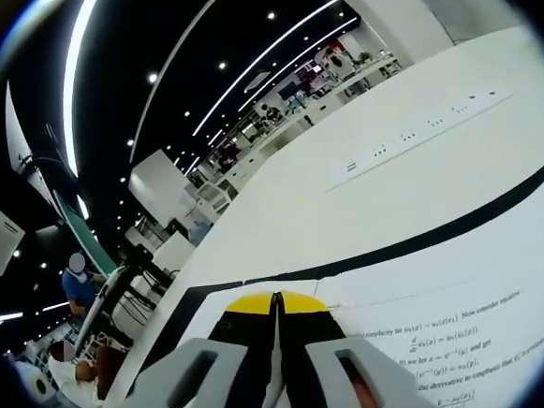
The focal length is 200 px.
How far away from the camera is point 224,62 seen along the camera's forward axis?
3.40 meters

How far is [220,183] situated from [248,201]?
107.55 inches

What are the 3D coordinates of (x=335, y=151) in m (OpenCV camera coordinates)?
(0.113, -0.095, 0.332)

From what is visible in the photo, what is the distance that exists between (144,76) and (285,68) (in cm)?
436.8

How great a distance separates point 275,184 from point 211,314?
31.7 cm

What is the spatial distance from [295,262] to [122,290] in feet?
1.39

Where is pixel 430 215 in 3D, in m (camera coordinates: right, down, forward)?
(0.102, 0.007, 0.098)

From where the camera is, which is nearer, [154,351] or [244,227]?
[154,351]

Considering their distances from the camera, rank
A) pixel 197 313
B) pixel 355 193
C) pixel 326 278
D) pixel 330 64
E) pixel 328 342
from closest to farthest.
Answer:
pixel 328 342, pixel 326 278, pixel 355 193, pixel 197 313, pixel 330 64

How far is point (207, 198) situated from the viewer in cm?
322.2

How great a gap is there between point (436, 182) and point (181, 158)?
228.27 inches

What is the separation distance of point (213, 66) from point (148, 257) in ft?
14.02

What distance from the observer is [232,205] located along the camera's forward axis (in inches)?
25.10

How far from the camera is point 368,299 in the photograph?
8.7 cm

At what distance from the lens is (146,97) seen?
2.62 m

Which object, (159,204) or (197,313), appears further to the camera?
(159,204)

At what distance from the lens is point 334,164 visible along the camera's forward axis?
0.946ft

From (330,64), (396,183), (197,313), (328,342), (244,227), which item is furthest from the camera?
(330,64)

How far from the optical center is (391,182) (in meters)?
0.15

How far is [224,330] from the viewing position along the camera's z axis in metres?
0.07

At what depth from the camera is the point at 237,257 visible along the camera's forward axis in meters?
0.28

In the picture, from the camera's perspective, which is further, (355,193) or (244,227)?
(244,227)

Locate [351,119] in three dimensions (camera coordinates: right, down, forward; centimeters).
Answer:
(19.7, -21.1, 43.1)
